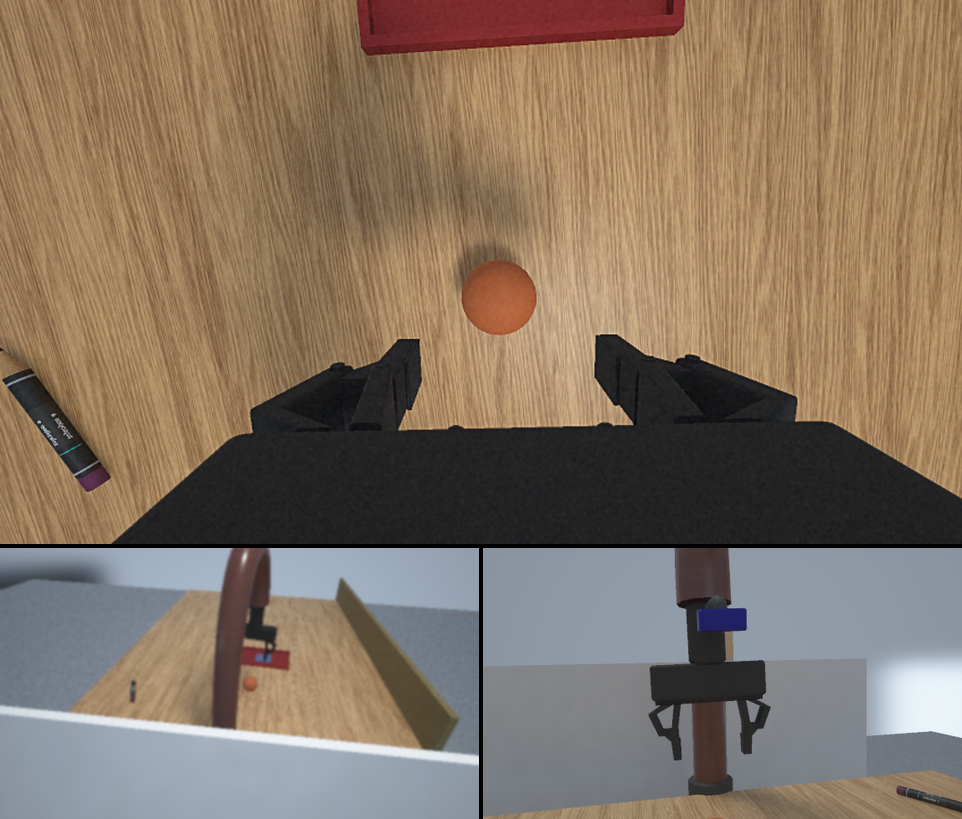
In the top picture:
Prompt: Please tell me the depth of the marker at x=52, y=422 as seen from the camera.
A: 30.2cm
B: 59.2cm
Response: A: 30.2cm

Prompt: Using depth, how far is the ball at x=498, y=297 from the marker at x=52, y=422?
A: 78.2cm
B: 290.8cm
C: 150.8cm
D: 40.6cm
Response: D: 40.6cm

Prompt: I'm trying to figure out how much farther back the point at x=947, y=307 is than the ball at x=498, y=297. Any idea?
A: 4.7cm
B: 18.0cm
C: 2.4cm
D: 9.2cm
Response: A: 4.7cm

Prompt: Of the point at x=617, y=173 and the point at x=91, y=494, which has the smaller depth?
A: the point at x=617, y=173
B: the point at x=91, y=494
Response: A: the point at x=617, y=173

